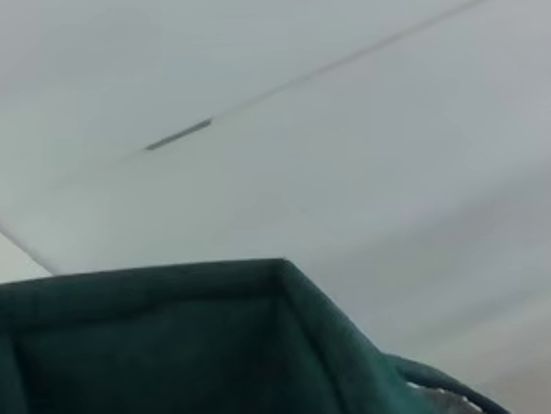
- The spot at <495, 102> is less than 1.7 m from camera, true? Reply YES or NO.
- YES
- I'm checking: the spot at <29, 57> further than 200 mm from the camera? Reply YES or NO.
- YES
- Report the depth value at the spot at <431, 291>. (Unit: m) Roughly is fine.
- ~1.09 m
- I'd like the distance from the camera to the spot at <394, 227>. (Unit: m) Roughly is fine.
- ~0.92 m
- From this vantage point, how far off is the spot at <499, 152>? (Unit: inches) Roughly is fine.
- ~33 in
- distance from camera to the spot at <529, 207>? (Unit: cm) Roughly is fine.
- ~97 cm
